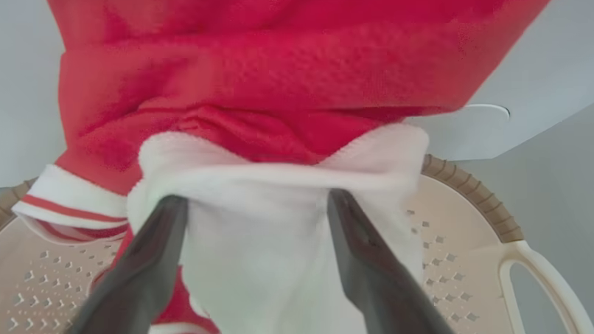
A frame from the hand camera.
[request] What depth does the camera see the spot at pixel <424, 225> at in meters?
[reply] 0.254 m
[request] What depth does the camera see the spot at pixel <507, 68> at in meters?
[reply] 0.237 m
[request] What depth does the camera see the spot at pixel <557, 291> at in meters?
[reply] 0.180 m
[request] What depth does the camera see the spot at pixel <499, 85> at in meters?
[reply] 0.254 m
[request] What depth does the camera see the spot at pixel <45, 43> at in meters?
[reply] 0.183 m
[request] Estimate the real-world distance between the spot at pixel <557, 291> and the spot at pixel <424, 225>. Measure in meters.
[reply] 0.086 m
